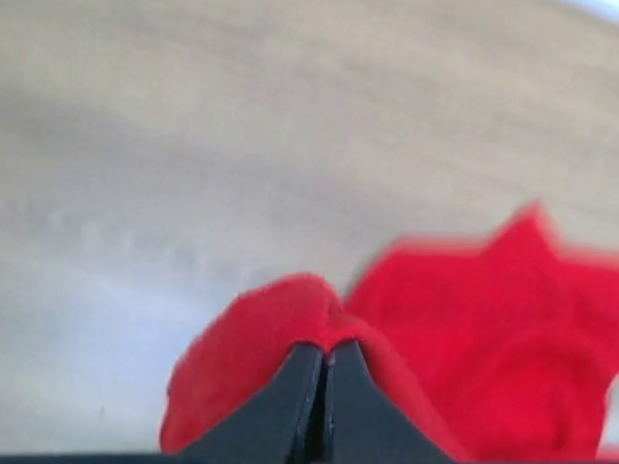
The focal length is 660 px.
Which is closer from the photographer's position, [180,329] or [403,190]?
[180,329]

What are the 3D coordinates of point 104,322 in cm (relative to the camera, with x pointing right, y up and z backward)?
(-12.5, -5.6, -41.3)

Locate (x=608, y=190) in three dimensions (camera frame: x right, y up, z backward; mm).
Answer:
(230, 32, -496)

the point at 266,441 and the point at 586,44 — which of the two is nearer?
the point at 266,441

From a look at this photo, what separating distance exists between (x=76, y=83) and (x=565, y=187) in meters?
0.354

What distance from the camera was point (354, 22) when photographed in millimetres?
495

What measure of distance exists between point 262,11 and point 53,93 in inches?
6.10

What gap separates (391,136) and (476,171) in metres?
0.068

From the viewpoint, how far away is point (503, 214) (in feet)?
1.562

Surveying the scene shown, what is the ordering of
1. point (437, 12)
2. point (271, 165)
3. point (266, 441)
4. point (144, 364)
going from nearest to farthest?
point (266, 441)
point (144, 364)
point (271, 165)
point (437, 12)

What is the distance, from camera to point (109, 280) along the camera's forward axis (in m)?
0.420

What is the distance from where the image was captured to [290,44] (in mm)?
481

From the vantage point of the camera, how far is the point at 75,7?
0.461 m

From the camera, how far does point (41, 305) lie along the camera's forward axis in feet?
1.344

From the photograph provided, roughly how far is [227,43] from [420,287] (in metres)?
0.216

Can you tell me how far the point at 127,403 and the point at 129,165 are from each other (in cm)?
15.2

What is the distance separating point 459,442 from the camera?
0.424m

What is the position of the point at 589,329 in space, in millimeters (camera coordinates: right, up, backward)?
(202, -70, -460)

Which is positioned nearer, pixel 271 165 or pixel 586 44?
pixel 271 165

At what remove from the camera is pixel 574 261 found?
0.473 meters

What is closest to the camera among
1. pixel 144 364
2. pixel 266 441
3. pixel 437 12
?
pixel 266 441

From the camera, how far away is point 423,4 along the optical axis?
0.510 meters

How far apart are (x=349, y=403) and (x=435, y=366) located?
351 mm
